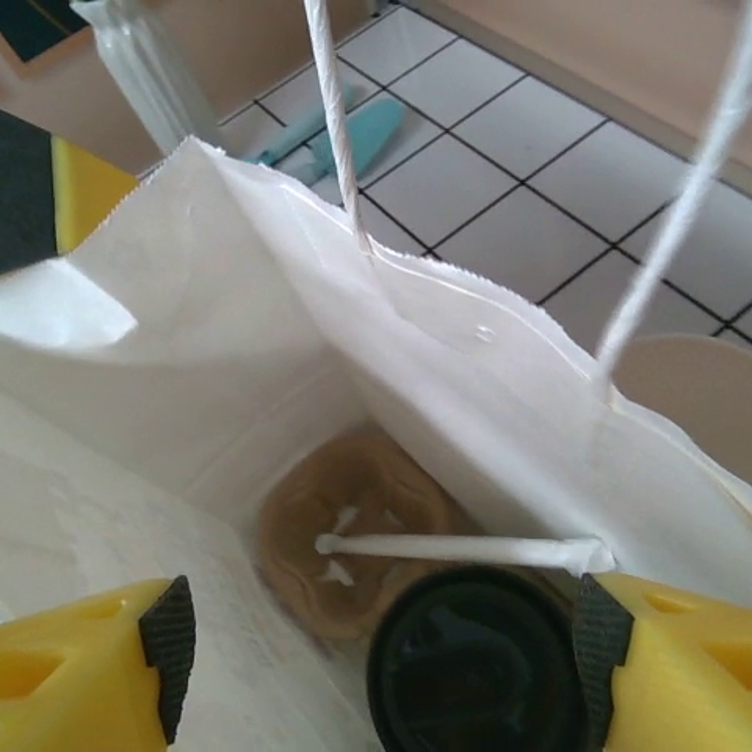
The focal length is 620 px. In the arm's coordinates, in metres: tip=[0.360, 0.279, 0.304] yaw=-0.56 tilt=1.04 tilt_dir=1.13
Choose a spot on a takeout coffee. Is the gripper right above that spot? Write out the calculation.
Takeout coffee: pixel (480, 671)
Where the gripper would land: (469, 705)
Offset right in the picture ≈ 0.006 m
Offset up in the picture ≈ 0.012 m
Picture right, in the arm's axes = (cos(yaw), sin(yaw)) = (cos(-0.56), sin(-0.56)) = (0.847, -0.531)
Picture up, in the arm's axes = (-sin(yaw), cos(yaw)) = (0.531, 0.847)
Move = offset right × picture right + offset up × picture up = 0.006 × (0.847, -0.531) + 0.012 × (0.531, 0.847) = (0.011, 0.007) m
New position = tip + move = (0.360, 0.279) + (0.011, 0.007) = (0.371, 0.286) m
Distance to move = √(0.011² + 0.007²) = 0.013 m
Lined up (within 0.02 m)? 0.013 < 0.02, so yes
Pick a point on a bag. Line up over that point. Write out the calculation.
Bag: pixel (260, 314)
Where the gripper would land: (469, 705)
Offset right in the picture ≈ -0.067 m
Offset up in the picture ≈ 0.140 m
Picture right, in the arm's axes = (cos(yaw), sin(yaw)) = (cos(-0.56), sin(-0.56)) = (0.847, -0.531)
Picture up, in the arm's axes = (-sin(yaw), cos(yaw)) = (0.531, 0.847)
Move = offset right × picture right + offset up × picture up = -0.067 × (0.847, -0.531) + 0.140 × (0.531, 0.847) = (0.018, 0.154) m
New position = tip + move = (0.360, 0.279) + (0.018, 0.154) = (0.378, 0.433) m
Distance to move = √(0.018² + 0.154²) = 0.155 m
Lined up already (within 0.02 m)? 0.155 ≥ 0.02, so no
